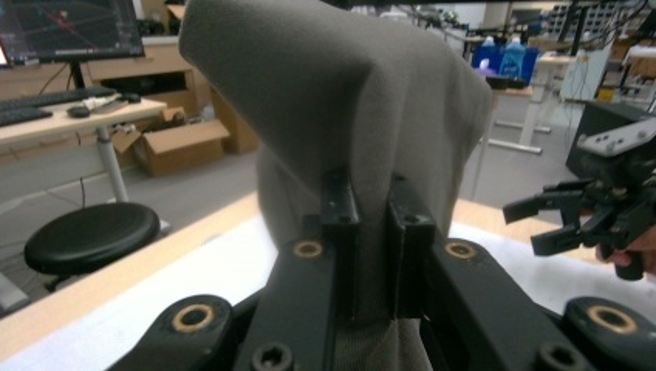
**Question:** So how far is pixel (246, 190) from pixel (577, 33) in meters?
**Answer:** 2.95m

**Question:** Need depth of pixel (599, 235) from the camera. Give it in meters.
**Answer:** 0.32m

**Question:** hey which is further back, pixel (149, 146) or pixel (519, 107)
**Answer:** pixel (519, 107)

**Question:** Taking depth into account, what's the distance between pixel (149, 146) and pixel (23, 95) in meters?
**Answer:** 0.63m

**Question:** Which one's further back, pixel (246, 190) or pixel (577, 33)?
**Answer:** pixel (577, 33)

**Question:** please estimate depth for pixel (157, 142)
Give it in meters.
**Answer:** 2.05m

